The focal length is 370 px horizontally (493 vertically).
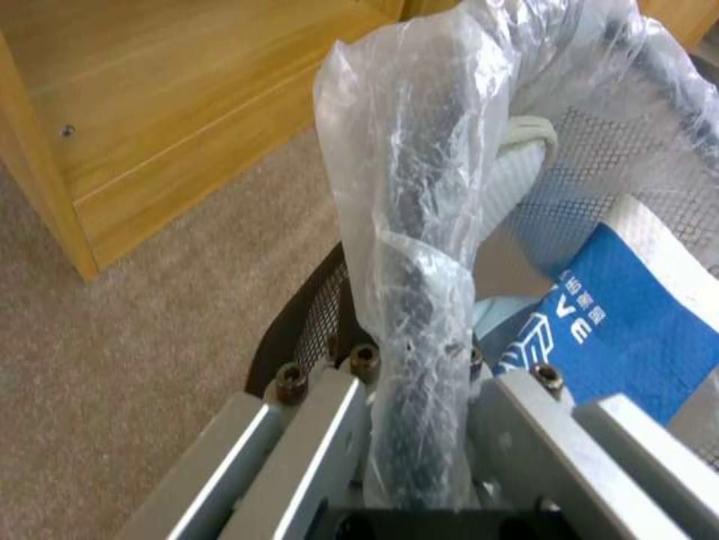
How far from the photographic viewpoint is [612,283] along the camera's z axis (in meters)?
0.179

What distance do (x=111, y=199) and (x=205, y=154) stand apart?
115 millimetres

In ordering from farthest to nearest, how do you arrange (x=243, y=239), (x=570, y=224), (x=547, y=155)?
(x=243, y=239), (x=570, y=224), (x=547, y=155)

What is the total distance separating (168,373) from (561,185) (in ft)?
1.302

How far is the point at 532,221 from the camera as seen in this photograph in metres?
0.195

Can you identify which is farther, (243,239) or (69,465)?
(243,239)

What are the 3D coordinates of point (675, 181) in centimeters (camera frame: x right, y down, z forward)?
(14.0, -3.0, 16.0)

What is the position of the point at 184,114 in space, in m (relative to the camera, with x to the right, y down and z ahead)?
(-0.207, -0.141, 0.432)

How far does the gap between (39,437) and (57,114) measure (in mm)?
246

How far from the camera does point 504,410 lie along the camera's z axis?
0.288 feet

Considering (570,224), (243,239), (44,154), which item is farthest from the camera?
(243,239)

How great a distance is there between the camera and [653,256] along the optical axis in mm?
174

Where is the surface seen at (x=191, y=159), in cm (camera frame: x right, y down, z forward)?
(-20.3, -10.2, 44.1)

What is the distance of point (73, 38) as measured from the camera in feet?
1.419

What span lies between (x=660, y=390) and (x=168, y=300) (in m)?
0.451

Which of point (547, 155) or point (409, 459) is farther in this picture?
point (547, 155)

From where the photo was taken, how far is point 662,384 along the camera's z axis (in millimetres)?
171

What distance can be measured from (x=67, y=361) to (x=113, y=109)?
0.210m

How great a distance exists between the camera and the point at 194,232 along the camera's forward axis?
47.5cm

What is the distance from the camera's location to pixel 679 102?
0.138 m

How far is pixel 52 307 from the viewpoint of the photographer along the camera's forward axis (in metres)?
0.392

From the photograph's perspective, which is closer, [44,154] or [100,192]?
[44,154]

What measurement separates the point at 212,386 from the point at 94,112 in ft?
0.853
